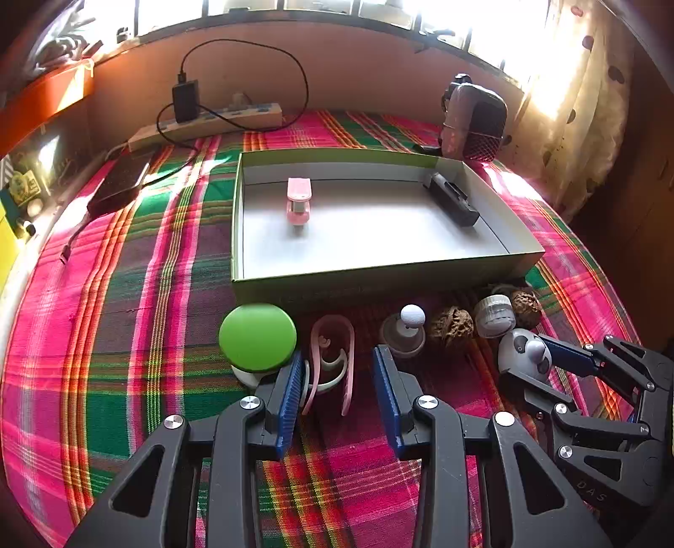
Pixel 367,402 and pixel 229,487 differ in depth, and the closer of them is pixel 229,487.
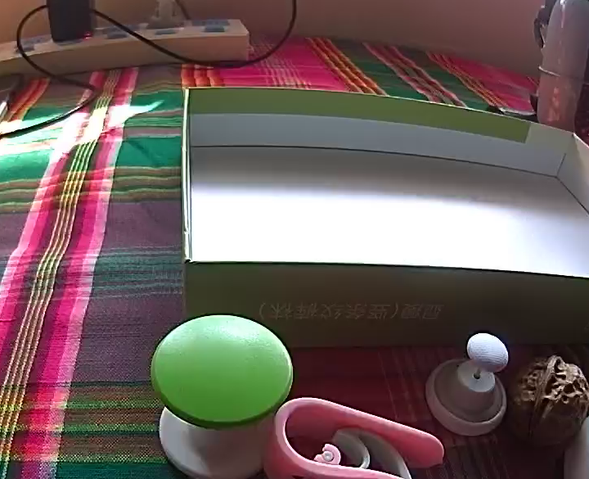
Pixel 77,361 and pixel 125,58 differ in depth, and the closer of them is pixel 77,361.
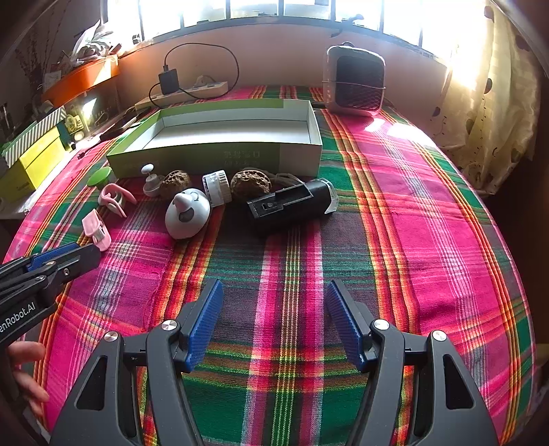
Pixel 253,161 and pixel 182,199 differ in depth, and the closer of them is pixel 182,199.
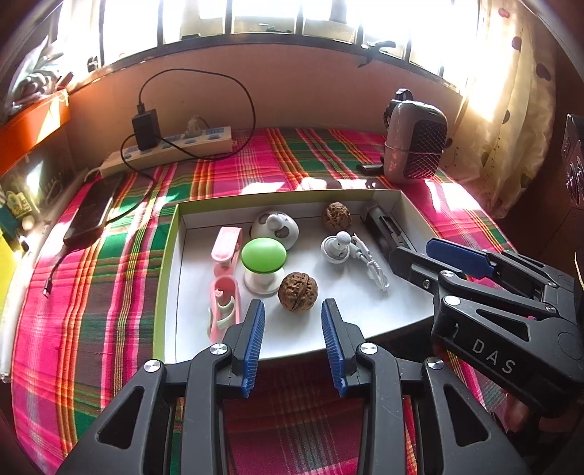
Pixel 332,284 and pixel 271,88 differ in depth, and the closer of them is pixel 332,284.
